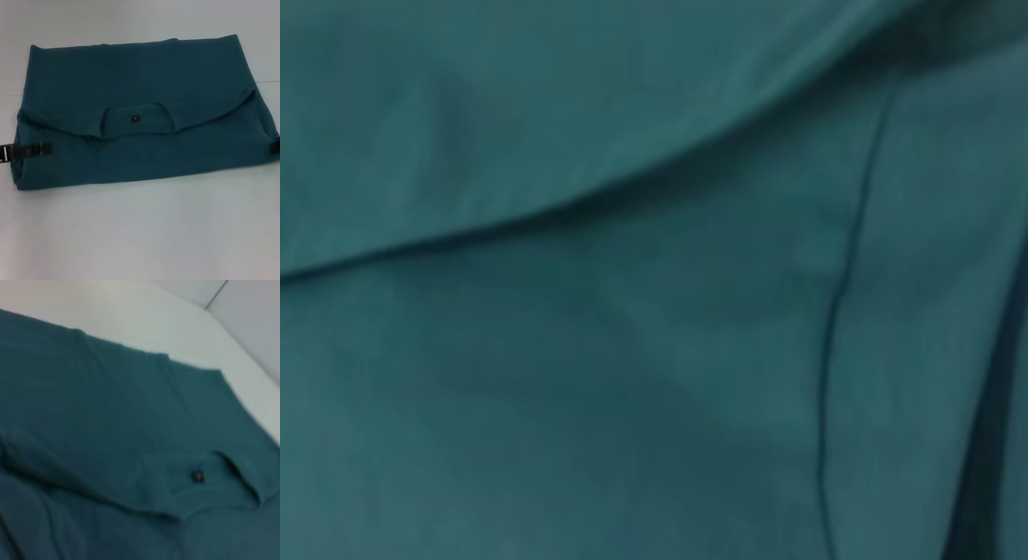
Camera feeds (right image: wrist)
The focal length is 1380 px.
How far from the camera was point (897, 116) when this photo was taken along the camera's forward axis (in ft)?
0.897

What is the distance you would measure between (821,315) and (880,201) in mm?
27

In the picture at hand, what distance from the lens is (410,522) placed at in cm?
24.6

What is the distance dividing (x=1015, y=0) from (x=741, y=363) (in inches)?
3.78

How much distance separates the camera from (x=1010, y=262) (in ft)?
0.834

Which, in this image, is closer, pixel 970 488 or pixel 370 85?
pixel 970 488

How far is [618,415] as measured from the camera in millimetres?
252

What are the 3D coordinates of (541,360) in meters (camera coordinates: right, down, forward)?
(-0.021, 0.015, 0.261)

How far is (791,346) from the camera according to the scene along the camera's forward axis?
9.94 inches

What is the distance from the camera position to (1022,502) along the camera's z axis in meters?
0.231

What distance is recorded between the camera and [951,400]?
241 millimetres

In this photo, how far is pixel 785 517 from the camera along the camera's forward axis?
0.777 feet

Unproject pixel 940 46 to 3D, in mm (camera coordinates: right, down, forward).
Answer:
(58, -47, 281)

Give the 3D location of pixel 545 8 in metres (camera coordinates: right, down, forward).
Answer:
(-0.024, -0.062, 0.308)

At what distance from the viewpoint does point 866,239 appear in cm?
26.1

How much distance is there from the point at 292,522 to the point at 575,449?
53mm

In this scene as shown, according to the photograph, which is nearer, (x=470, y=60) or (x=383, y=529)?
(x=383, y=529)

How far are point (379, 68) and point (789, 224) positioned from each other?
10.3cm

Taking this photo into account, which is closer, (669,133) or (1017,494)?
(1017,494)

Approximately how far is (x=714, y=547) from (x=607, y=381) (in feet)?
0.127
